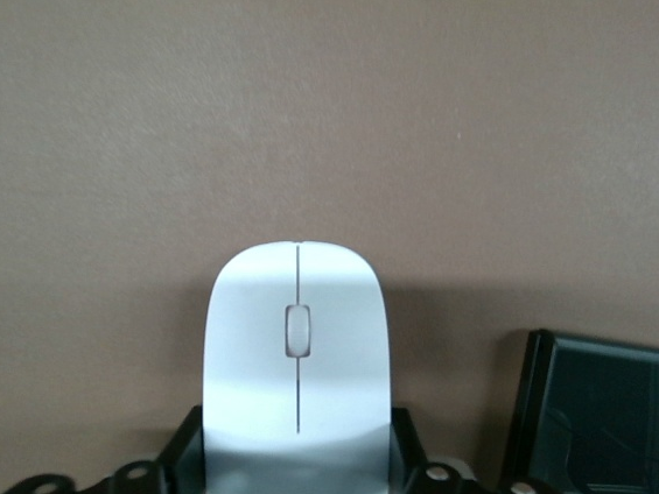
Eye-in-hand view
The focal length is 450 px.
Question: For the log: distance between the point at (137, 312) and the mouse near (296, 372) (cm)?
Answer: 6.1 centimetres

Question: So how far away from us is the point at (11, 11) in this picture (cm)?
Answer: 14.9 centimetres

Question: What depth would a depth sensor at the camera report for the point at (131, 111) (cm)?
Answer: 15.3 centimetres

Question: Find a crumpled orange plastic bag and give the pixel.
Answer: I don't see a crumpled orange plastic bag.

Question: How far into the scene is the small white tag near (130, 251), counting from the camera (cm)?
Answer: The camera can't see the small white tag from here.

